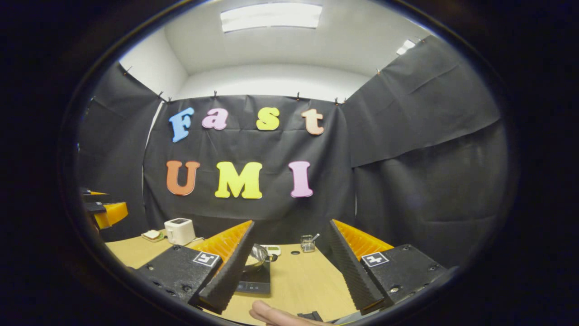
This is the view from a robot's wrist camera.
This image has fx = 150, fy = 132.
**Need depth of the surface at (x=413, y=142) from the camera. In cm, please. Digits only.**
56.8

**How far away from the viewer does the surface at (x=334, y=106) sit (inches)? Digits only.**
54.0

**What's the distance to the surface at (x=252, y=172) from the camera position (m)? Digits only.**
1.096

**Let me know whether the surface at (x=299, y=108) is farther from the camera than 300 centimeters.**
Nope.

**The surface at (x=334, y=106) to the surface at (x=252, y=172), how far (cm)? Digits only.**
112.1

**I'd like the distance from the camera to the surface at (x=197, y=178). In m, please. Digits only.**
0.985

